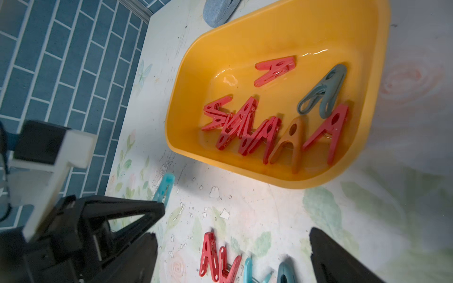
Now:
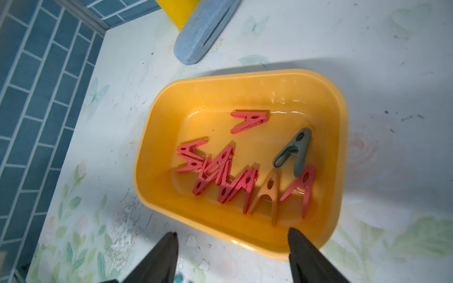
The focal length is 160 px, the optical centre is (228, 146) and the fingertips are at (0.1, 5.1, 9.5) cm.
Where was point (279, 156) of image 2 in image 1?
[305, 100]
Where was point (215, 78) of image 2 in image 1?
[236, 20]
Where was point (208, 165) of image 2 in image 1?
[231, 120]
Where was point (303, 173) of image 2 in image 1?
[333, 114]
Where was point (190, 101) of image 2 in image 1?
[215, 60]
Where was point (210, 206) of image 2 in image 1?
[231, 158]
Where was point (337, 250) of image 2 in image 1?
[371, 201]
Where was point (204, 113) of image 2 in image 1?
[230, 72]
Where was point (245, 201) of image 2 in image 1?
[266, 150]
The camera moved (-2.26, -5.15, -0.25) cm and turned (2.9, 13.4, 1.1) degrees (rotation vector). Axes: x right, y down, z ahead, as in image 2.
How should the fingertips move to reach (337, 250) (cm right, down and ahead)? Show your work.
Match in image 1: (371, 201)
Lens distortion: small
With the camera's turn undone = (371, 201) rotated by (-2.9, -13.4, -1.1) degrees = (317, 199)
Disparity in y = 199 - 250 = -51 px
Pixels from centre = 199 - 146 = 53 px
Depth = (focal length * move down - pixels from centre * move ahead) / disparity = (160 * (-5.15) - 53 * (-0.25)) / (-51) = (-824 - (-13.25)) / (-51) = -810.75 / (-51) = 15.9 cm
Right of the camera ≈ 11.0 cm
Down from the camera ≈ 9.7 cm
From the fingertips = (right, down, depth) - fingertips = (11.0, 9.7, 15.9) - (0.1, 5.1, 9.5) = (10.9, 4.6, 6.4) cm
Between the fingers? no
